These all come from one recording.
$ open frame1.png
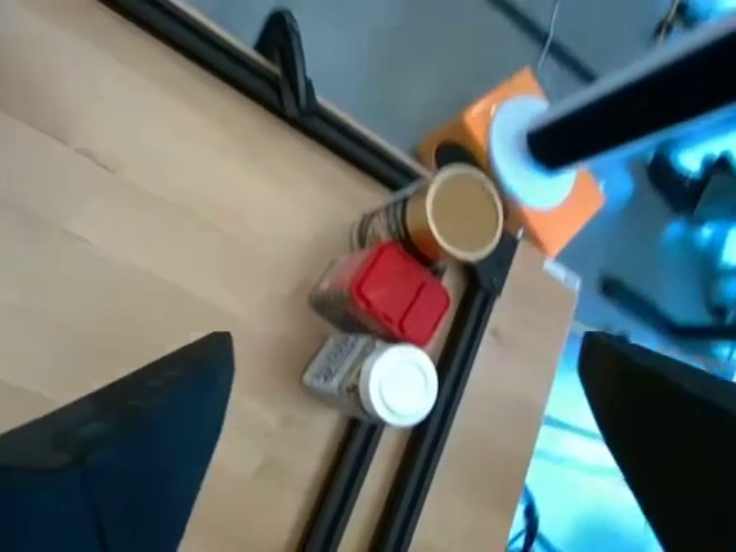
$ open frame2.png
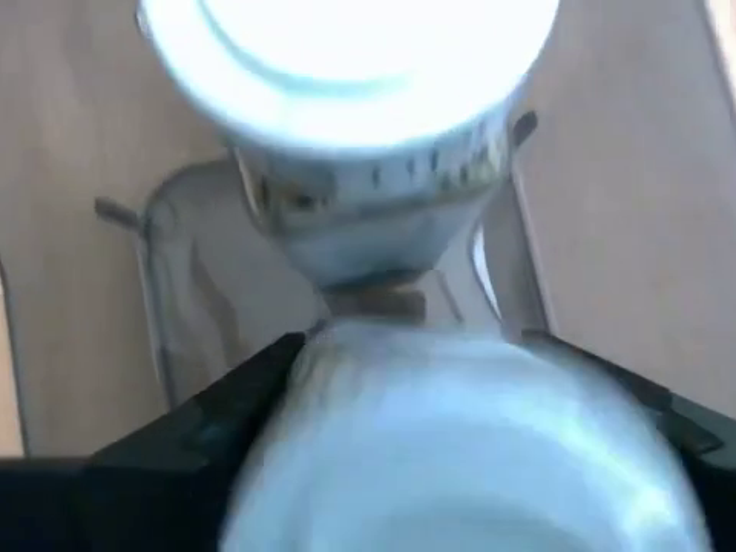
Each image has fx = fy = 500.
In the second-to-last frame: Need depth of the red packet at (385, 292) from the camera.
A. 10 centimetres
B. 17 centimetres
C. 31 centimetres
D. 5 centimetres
C.
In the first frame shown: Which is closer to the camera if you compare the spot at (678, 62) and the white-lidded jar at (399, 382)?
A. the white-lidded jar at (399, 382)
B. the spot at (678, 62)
A.
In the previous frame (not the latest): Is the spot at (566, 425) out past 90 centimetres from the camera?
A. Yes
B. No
A.
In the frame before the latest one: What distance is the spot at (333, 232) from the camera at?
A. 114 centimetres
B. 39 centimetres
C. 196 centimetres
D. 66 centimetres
B.
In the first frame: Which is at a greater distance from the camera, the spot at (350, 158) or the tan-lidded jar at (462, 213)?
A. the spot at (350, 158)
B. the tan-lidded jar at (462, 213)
A.
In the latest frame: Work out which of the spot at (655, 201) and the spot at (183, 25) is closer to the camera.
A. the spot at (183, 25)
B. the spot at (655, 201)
A.
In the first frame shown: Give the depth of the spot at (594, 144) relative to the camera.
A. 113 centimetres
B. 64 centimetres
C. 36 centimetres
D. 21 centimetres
A.
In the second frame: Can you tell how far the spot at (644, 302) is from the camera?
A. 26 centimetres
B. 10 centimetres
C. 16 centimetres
C.
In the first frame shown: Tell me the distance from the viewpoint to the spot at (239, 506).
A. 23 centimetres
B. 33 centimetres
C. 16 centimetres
B.
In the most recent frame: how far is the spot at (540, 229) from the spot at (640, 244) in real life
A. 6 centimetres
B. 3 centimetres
B.
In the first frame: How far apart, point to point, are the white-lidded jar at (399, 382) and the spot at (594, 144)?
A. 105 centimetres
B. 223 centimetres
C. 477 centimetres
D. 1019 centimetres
A.
